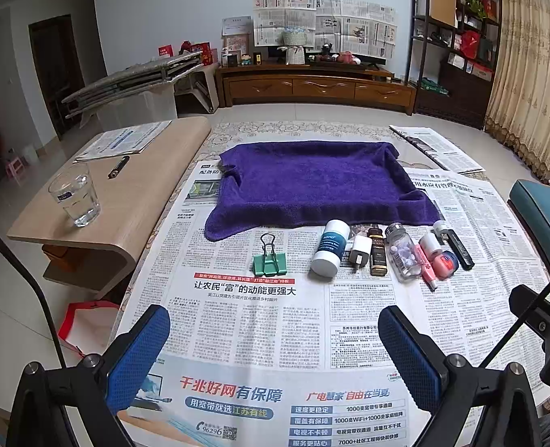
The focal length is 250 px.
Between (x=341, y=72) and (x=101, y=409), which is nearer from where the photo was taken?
(x=101, y=409)

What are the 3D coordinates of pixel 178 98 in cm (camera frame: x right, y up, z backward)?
(-92.9, 123.2, -208.7)

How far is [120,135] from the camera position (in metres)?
0.613

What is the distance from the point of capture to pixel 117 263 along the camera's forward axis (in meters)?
0.433

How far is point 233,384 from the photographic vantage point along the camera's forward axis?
21.9cm

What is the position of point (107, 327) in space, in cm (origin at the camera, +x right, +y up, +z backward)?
(-40.0, -24.1, -45.8)

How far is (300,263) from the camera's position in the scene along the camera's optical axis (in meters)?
0.332

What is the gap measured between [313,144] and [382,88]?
1951 millimetres

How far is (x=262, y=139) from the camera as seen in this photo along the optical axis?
611 millimetres

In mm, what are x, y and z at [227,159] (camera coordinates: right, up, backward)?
(-95, 127, -481)

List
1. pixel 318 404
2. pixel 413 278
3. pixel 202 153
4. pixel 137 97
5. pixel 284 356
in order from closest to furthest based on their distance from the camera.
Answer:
pixel 318 404, pixel 284 356, pixel 413 278, pixel 202 153, pixel 137 97

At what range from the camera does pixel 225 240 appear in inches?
14.46

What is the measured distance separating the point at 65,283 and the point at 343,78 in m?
2.302

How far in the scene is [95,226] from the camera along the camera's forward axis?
337 mm

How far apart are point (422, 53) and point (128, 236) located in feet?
9.523

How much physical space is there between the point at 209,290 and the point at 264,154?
0.321m

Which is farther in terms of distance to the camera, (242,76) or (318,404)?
(242,76)

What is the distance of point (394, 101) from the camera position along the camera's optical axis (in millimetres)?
1943

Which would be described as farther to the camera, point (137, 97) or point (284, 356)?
point (137, 97)

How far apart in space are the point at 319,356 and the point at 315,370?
0.017 metres

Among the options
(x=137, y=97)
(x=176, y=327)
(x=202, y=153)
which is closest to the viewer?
(x=176, y=327)

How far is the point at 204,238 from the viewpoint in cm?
37.1

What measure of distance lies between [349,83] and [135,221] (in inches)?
85.41
